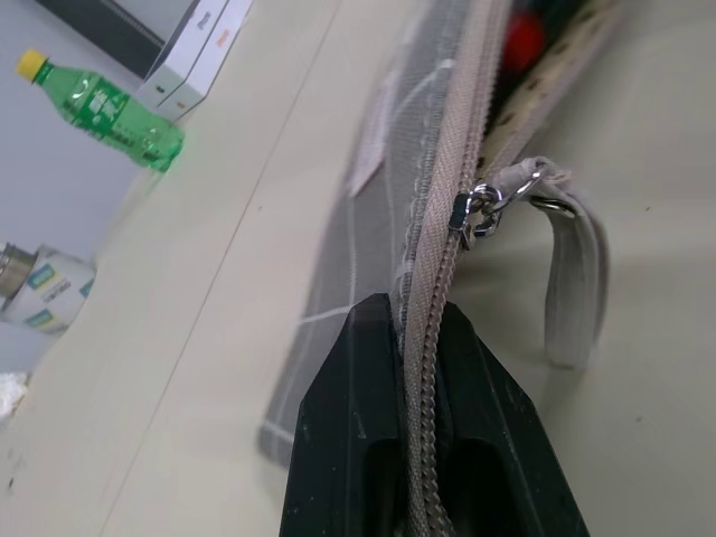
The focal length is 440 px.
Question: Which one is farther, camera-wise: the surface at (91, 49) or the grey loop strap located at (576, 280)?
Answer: surface at (91, 49)

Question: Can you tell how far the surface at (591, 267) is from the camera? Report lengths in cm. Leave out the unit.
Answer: 8.9

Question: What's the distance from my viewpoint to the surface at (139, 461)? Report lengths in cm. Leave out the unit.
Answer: 24.2

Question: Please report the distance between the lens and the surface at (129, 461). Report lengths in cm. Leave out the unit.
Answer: 25.0

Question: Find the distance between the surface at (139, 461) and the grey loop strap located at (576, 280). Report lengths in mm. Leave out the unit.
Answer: 247

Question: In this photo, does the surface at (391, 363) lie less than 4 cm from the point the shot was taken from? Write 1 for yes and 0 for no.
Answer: 0

